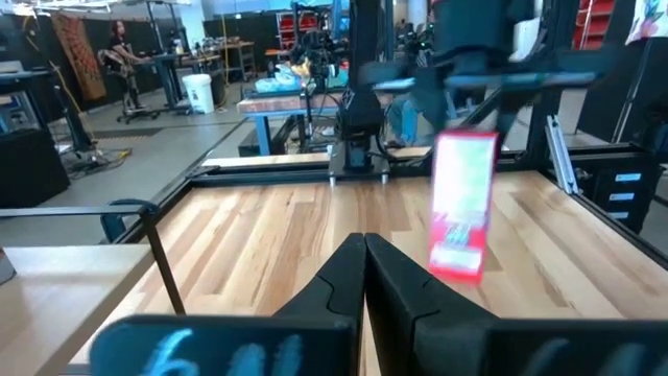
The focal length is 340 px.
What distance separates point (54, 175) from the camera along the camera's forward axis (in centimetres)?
320.4

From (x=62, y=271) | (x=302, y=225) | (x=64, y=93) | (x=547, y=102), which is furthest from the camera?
(x=64, y=93)

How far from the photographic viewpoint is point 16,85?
330.0cm

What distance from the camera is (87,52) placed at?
447.2cm

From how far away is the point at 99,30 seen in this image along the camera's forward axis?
4.609 meters

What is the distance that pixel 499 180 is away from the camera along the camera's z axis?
2.194ft

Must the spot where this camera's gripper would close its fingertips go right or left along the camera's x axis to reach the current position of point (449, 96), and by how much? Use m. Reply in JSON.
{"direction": "right", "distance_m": 0.087}

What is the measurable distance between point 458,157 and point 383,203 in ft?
1.112

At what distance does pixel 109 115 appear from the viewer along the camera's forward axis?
5655 mm

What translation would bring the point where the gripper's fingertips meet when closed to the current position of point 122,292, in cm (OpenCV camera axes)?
(-15.5, 5.0, 11.7)

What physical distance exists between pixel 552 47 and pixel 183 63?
561.8 cm

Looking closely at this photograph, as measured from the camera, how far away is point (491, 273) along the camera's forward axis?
1.385ft

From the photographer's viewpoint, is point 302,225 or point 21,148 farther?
point 21,148

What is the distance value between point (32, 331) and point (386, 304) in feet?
0.724

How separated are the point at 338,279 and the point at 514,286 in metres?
0.397

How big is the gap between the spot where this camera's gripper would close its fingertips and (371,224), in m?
0.449

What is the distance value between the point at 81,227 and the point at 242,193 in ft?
8.392

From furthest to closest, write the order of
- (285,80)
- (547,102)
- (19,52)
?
1. (19,52)
2. (285,80)
3. (547,102)

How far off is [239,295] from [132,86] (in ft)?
19.584

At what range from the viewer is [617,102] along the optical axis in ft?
9.970

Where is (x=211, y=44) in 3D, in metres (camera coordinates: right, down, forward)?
(-1.871, -2.197, 5.030)

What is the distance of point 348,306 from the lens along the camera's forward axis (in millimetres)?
61

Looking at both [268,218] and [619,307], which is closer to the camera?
[619,307]

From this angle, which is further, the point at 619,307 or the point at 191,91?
the point at 191,91

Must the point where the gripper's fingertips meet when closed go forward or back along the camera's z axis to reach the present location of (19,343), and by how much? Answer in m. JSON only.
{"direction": "forward", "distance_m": 0.072}

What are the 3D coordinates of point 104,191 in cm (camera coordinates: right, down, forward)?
(-216.7, 0.4, 313.6)

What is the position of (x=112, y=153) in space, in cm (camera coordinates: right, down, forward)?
(-274.9, -46.8, 410.9)
